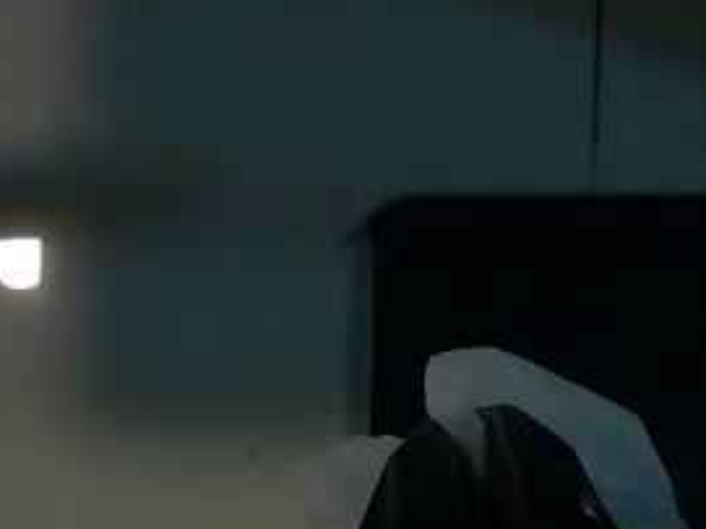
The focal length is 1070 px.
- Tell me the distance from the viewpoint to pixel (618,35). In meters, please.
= 0.668
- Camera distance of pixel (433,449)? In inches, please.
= 3.8
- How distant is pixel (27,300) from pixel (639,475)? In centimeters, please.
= 65.7
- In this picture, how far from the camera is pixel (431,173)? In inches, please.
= 26.7
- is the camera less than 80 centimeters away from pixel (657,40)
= yes
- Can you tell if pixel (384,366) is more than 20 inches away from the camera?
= yes
